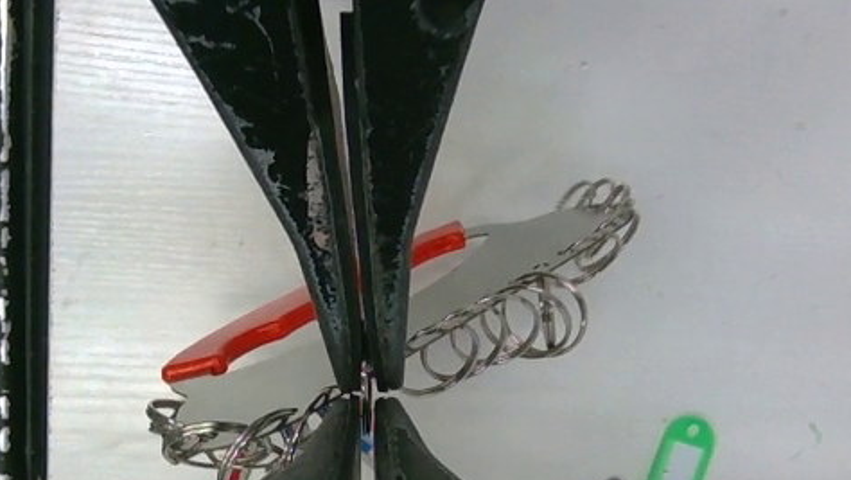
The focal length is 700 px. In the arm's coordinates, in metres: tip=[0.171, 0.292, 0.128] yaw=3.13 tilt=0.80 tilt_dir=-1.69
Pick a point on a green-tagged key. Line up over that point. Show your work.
Green-tagged key: pixel (686, 446)
Spot straight below the gripper: (336, 346)
Gap right in the image ≈ 0.141 m
Gap up in the image ≈ -0.042 m
Image right, in the arm's axes = (cos(yaw), sin(yaw)) = (cos(3.13), sin(3.13)) = (-1.000, 0.012)
Image up, in the arm's axes = (-sin(yaw), cos(yaw)) = (-0.012, -1.000)
Move = gap right · image right + gap up · image up = 0.141 · (-1.000, 0.012) + (-0.042) · (-0.012, -1.000) = (-0.140, 0.044) m
Target = tip + move = (0.171, 0.292) + (-0.140, 0.044) = (0.031, 0.336) m
Distance to move = √((-0.140)² + 0.044²) = 0.147 m
Lined up before moving (within 0.02 m)? 0.147 ≥ 0.02, so no
